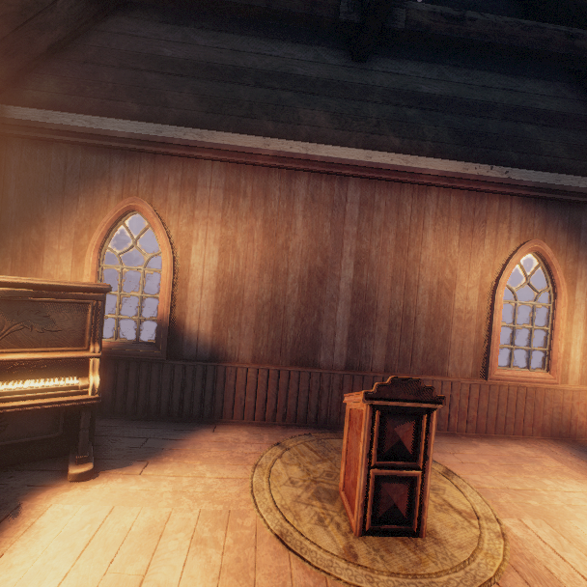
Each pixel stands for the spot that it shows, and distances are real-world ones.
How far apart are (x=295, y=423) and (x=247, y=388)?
882mm

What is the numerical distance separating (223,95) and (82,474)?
16.3 ft

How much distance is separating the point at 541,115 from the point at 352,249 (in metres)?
3.72

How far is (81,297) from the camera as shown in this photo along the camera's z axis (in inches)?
128

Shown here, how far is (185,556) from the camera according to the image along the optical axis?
2.20m

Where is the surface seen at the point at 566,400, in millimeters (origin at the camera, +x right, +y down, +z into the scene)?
(4292, 1684, 4959)

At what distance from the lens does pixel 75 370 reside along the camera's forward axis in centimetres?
312

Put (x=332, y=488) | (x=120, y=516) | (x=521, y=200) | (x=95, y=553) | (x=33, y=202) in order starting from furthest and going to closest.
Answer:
(x=521, y=200), (x=33, y=202), (x=332, y=488), (x=120, y=516), (x=95, y=553)

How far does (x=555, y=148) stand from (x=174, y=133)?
19.3 ft

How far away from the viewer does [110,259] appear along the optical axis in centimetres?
694

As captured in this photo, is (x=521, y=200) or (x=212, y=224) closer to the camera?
(x=212, y=224)

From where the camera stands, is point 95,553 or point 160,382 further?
point 160,382

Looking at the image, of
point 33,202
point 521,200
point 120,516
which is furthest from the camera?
point 521,200

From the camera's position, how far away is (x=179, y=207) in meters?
4.39

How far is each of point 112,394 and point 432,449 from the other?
407 cm

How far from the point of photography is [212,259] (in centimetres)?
445

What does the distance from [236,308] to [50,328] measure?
2149mm

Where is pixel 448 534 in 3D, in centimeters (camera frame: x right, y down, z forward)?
(132, 206, 266)

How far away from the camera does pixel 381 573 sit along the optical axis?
222cm

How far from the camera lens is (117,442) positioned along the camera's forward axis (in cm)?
363

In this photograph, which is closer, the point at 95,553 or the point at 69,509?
the point at 95,553

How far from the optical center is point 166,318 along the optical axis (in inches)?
170

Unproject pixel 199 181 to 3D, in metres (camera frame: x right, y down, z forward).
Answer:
(-1.36, -1.62, 4.42)
